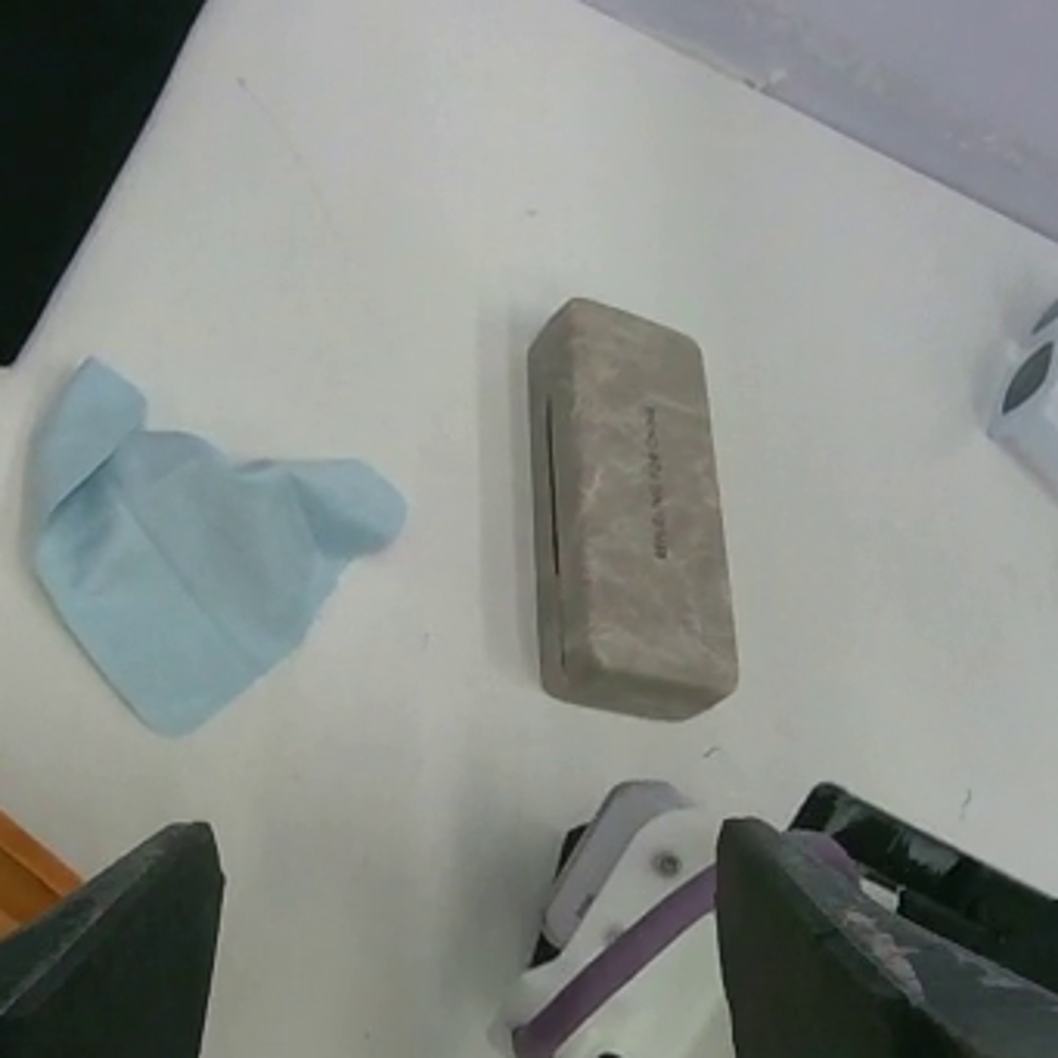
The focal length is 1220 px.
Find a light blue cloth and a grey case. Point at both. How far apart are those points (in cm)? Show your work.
Light blue cloth: at (190, 569), depth ~ 37.6 cm
Grey case: at (637, 640), depth ~ 42.0 cm
Gap in the image plane ~ 14.6 cm
Depth gap = 42.0 - 37.6 = 4.4 cm
Total distance = sqrt(gap in the image plane**2 + depth gap**2) = sqrt(14.6**2 + 4.4**2) = 15.2 cm
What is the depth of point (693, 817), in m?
0.257
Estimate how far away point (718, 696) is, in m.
0.437
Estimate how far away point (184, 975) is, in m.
0.130
